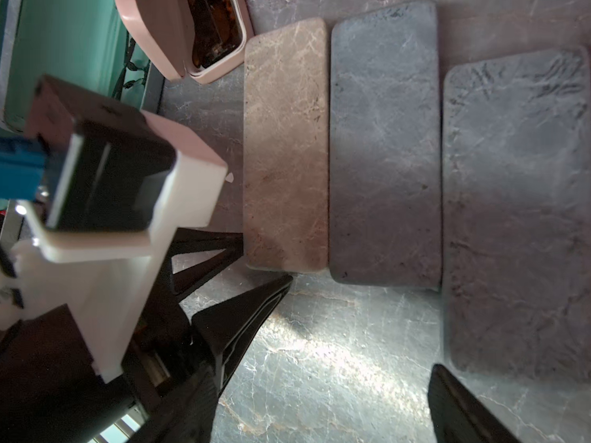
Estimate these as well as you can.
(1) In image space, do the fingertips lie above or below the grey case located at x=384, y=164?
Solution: below
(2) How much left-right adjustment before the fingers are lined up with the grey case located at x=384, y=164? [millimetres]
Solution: right by 38 millimetres
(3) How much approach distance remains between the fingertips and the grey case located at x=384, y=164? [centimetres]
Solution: 9.7 centimetres
